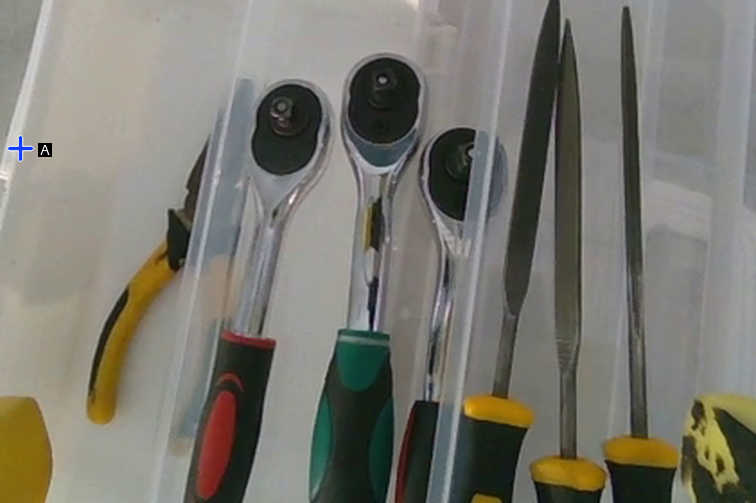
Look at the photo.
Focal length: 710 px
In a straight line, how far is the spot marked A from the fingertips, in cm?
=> 22.2
